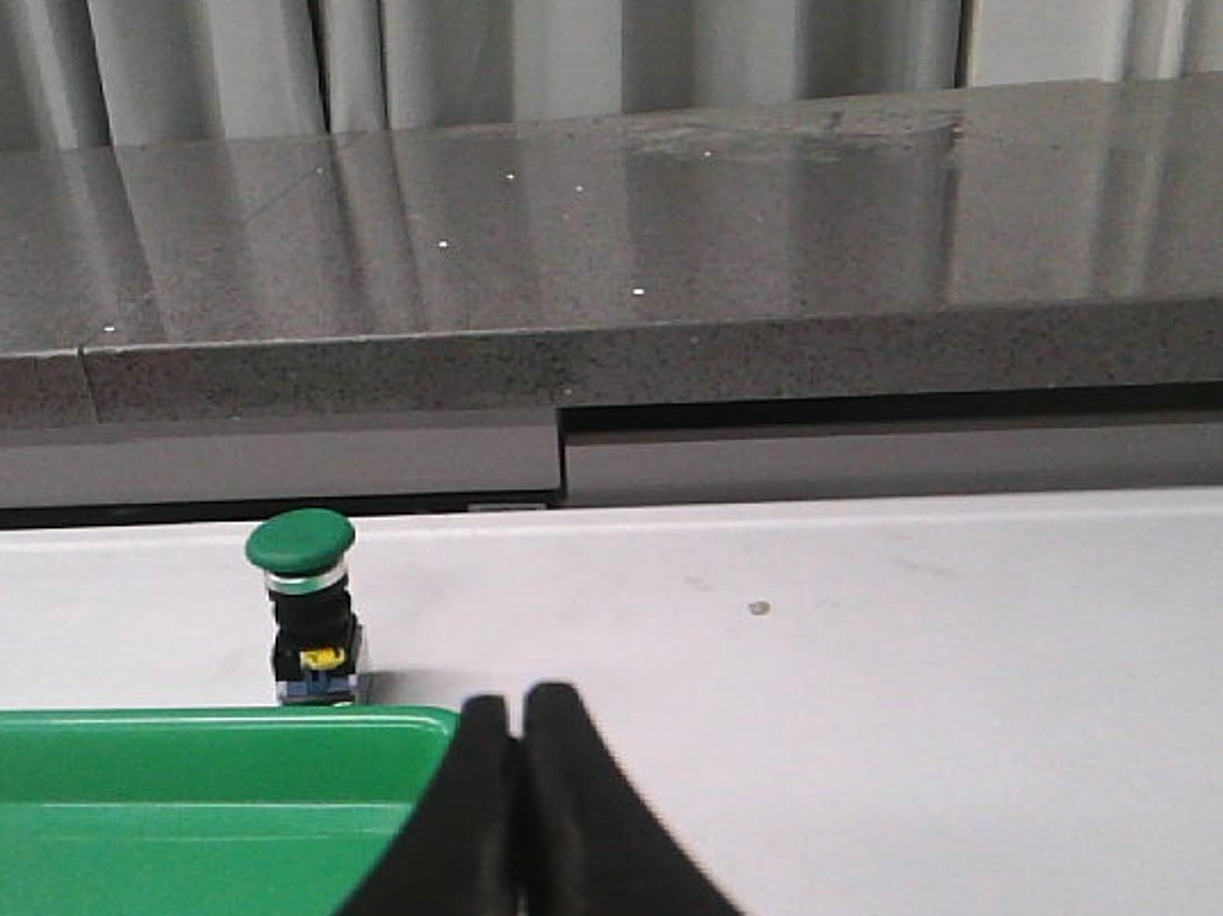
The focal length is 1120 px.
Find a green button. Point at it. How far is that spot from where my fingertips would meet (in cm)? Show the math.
Where the fingertips would meet: pixel (538, 776), depth: about 11.7 cm
Green button: pixel (301, 541), depth: about 39.0 cm
Ahead = object depth - fingertip depth = 39.0 - 11.7 = 27.3 cm
Right of the fingertips: about -7.5 cm
Down from the fingertips: about -0.7 cm
Distance = sqrt(ahead^2 + right^2 + down^2) = sqrt(27.3^2 + (-7.5)^2 + (-0.7)^2) = 28.3 cm
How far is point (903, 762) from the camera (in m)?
0.379
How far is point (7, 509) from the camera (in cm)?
58.9
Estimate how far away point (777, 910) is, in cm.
32.8
